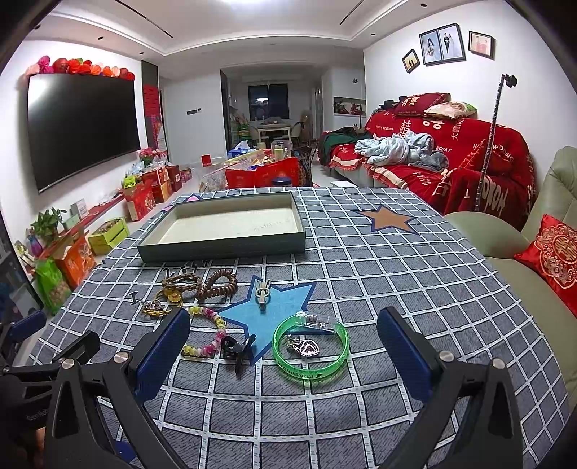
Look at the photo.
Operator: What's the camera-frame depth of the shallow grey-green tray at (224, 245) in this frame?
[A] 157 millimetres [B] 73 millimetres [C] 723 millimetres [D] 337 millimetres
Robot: D
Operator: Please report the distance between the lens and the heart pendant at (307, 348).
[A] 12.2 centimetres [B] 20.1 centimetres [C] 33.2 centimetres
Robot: B
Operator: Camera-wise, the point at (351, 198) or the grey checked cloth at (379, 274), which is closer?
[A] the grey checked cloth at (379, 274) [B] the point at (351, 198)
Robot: A
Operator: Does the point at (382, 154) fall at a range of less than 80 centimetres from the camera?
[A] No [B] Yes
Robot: A
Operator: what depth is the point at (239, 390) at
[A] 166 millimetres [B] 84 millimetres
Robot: A
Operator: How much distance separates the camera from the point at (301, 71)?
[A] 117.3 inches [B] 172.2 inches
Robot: B
